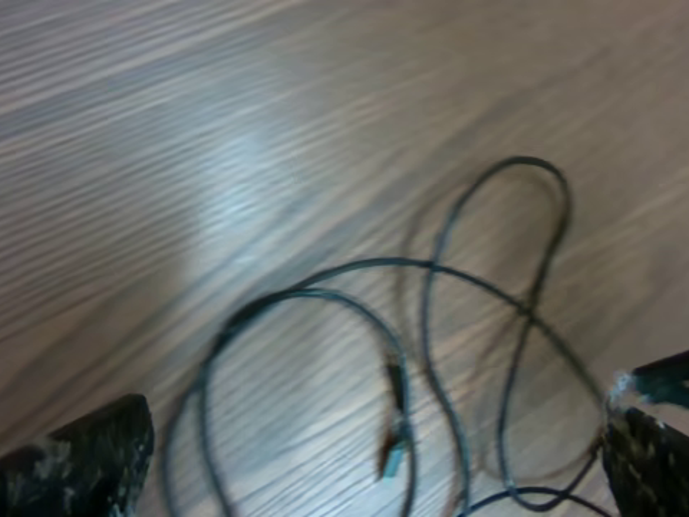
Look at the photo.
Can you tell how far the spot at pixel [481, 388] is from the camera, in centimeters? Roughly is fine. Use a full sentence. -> Measured from the camera, the spot at pixel [481, 388] is 31 centimetres away.
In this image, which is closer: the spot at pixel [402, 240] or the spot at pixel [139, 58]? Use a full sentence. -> Depth-wise, of the spot at pixel [402, 240] and the spot at pixel [139, 58], the nearer is the spot at pixel [139, 58].
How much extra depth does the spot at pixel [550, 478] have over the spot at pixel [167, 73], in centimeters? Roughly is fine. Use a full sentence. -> The depth of the spot at pixel [550, 478] exceeds that of the spot at pixel [167, 73] by 9 centimetres.
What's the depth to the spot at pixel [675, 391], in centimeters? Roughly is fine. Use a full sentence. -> Seen from the camera, the spot at pixel [675, 391] lies at a depth of 22 centimetres.
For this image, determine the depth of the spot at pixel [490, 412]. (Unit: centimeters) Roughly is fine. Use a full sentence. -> The camera is separated from the spot at pixel [490, 412] by 31 centimetres.
